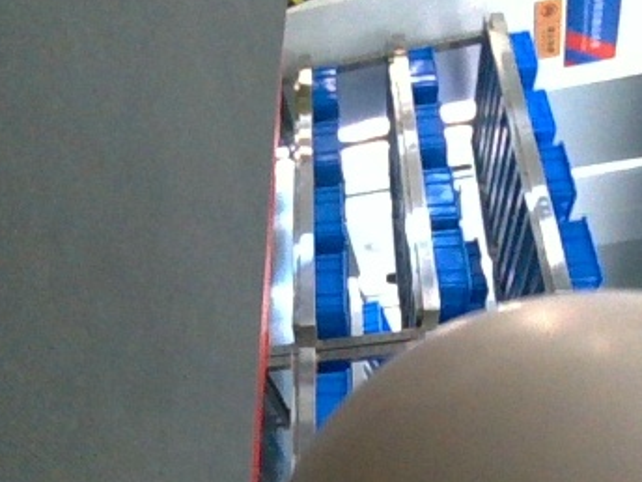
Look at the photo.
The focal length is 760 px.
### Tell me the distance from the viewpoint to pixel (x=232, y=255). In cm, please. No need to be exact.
77

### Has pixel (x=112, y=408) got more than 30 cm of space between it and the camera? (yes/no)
Yes

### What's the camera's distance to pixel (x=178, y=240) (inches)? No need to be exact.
24

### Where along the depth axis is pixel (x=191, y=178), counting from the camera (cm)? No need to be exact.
67

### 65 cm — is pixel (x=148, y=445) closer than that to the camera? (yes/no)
Yes

